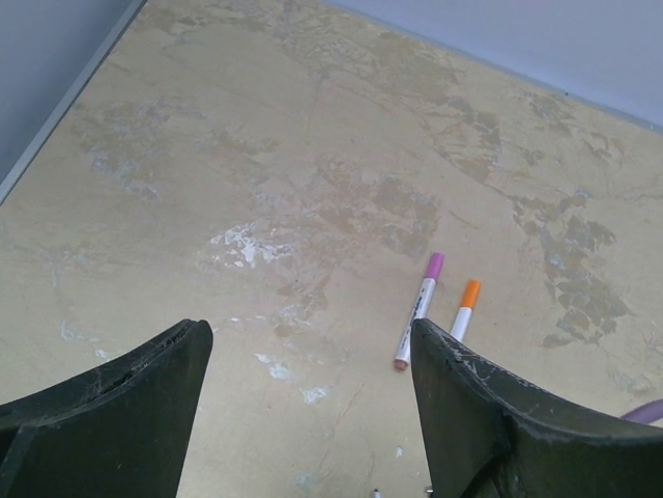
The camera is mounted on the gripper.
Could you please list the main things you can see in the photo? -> I can see a white marker with a pinkish-purple cap, a white marker with an orange cap, a purple object at the right edge, a worn beige surface and the dark gripper fingers.
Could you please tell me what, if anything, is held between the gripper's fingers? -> The gripper isn't holding anything between its fingers.
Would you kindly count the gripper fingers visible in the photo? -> There are two gripper fingers visible.
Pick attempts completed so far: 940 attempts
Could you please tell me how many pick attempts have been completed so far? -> So far, 940 pick attempts have been completed.
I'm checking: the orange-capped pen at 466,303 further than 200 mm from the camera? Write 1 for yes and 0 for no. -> 1
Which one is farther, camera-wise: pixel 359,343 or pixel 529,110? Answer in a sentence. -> Pixel 529,110 sits farther back.
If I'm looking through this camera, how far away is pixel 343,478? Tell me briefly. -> Depth: 364 mm.
